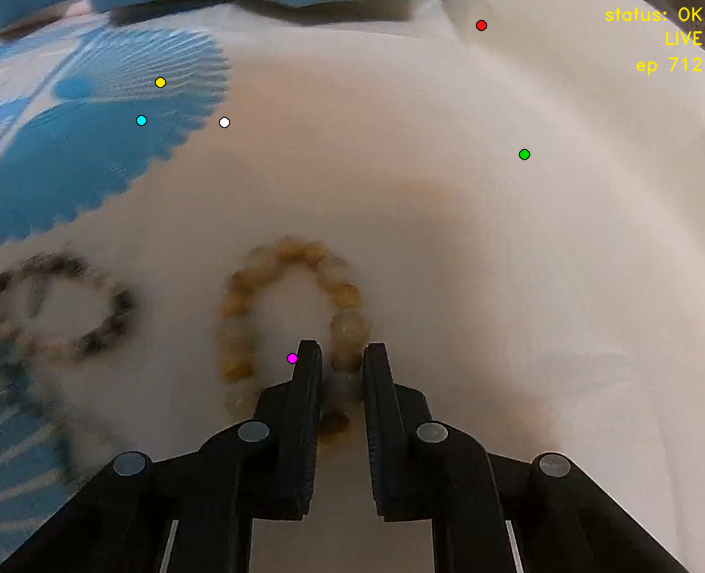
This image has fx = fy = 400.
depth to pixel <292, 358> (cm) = 12.7
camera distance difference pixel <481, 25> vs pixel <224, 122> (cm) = 7.7
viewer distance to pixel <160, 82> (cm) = 21.6
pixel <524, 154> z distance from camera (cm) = 20.5
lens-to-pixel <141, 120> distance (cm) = 19.1
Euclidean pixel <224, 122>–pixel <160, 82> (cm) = 7.5
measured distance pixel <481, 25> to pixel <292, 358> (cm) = 30.3
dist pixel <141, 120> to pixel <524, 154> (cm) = 21.8
